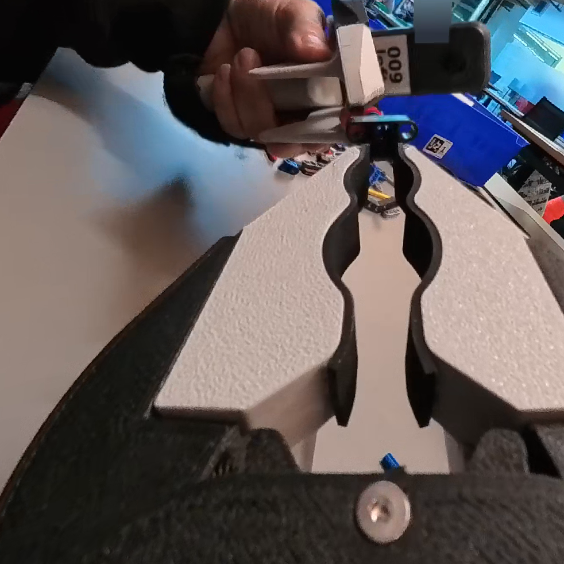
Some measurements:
What is the distance between the camera and the point at x=116, y=15? 26.0 centimetres
Depth of the point at x=366, y=57 from the viewer? 17.2 centimetres
Of the point at x=323, y=223 and the point at x=154, y=413, which sits deeper in the scene? The point at x=323, y=223
What distance is the point at x=72, y=316 from the camera at? 18.9 centimetres
What distance is there between the point at x=405, y=109 and the point at x=410, y=511? 56.1 centimetres
